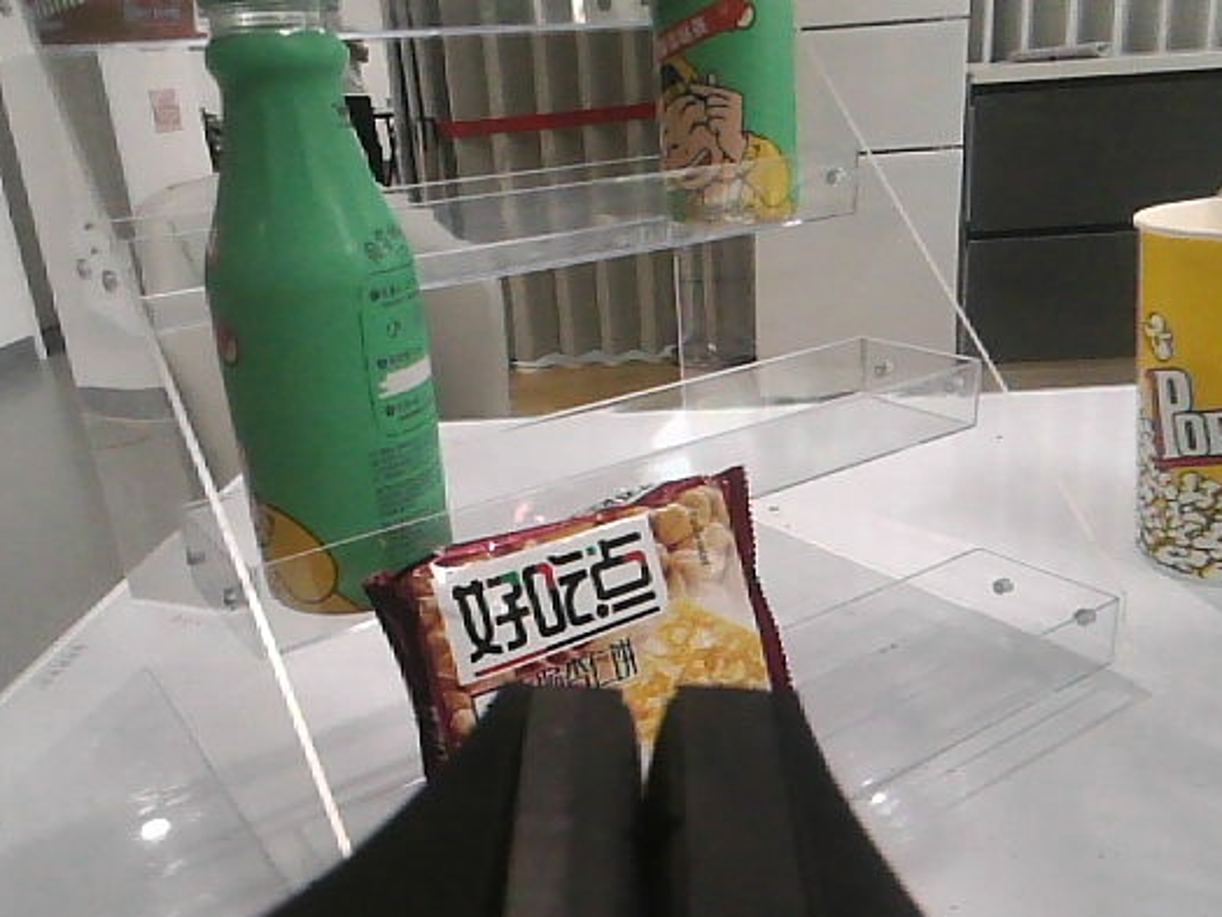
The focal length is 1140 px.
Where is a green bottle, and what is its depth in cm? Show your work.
Position in the image: (313, 292)
Endpoints: (212, 319), (416, 280)
Apparent size = √((416 − 212)² + (319 − 280)²) = 208 px
Physical size ≈ 6.3 cm
Distance = focal length × physical size / apparent size = 1140 × 6.3 / 208 = 34.5 cm
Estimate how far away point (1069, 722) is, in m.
0.478
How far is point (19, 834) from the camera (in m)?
0.449
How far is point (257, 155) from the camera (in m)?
0.340
